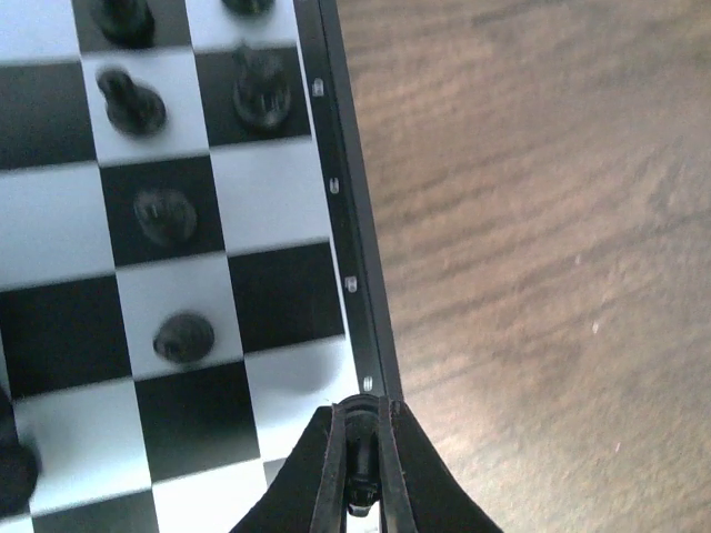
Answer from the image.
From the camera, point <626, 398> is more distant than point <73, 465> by 52 mm.
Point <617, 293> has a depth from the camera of 174 mm.
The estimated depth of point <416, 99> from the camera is 162 mm.
